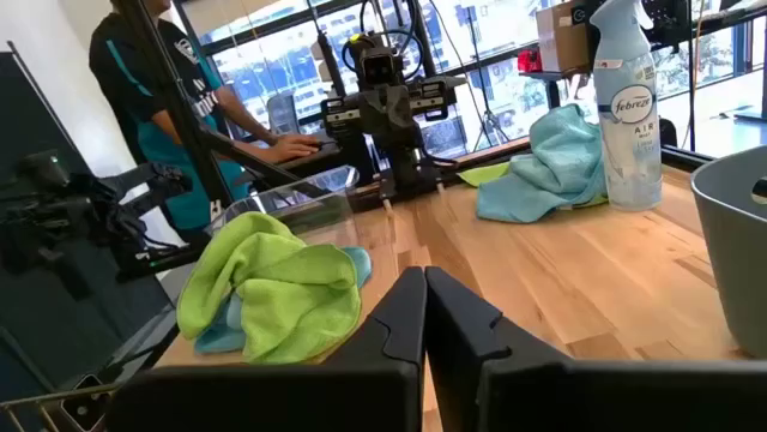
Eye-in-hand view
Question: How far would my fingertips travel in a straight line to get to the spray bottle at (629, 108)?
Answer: 42.2 centimetres

